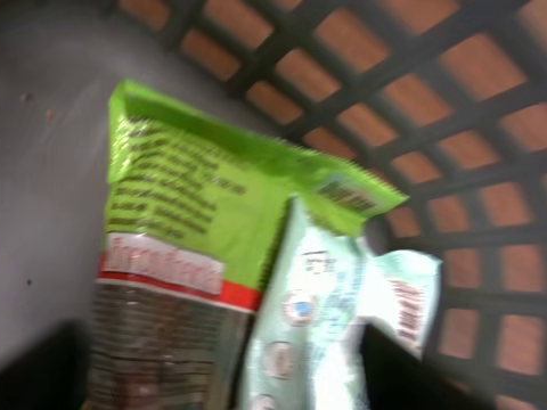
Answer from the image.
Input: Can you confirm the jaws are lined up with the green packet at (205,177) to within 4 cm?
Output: Yes.
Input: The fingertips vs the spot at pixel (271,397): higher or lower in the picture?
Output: Higher.
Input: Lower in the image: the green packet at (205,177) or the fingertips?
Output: The fingertips.
